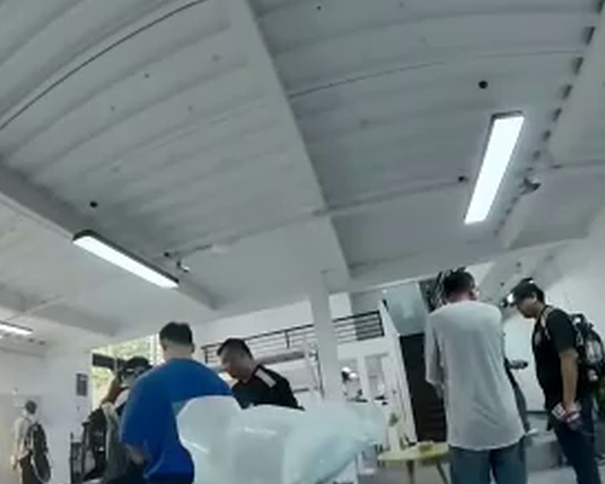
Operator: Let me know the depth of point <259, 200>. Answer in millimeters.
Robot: 2861
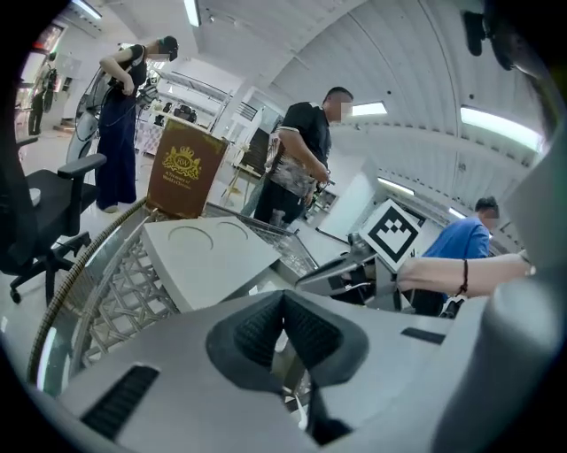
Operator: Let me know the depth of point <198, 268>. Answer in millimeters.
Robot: 175
